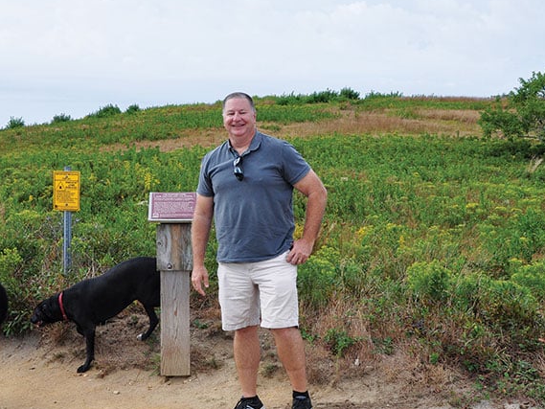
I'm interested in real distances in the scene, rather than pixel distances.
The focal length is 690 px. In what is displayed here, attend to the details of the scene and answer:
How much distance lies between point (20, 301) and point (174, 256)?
201 centimetres

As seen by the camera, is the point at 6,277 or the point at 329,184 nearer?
the point at 6,277

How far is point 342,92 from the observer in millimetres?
37350

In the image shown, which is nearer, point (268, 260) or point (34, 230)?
point (268, 260)

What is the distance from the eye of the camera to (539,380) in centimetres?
510

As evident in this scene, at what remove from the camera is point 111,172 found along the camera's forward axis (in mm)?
13393

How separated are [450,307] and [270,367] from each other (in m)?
1.55

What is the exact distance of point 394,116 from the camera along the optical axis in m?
28.2

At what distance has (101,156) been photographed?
648 inches

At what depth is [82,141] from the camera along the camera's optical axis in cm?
2258

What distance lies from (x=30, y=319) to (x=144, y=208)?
3.60m

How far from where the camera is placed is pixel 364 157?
55.3ft

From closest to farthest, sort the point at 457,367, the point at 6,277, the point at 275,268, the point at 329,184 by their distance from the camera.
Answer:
the point at 275,268, the point at 457,367, the point at 6,277, the point at 329,184

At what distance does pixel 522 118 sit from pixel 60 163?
12096mm

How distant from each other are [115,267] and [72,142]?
17099 millimetres

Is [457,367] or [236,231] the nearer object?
[236,231]

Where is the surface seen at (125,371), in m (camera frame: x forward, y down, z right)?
(6.16, 1.50, -1.32)

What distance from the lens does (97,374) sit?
6144mm

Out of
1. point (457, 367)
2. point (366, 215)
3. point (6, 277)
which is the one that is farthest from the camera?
point (366, 215)

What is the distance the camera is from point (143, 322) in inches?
277

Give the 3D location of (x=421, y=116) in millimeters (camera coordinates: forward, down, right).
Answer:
(28891, -3653, 6167)

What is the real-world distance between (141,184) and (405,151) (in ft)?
28.4

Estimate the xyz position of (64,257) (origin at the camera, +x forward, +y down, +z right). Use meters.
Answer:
(7.26, 0.56, -2.22)
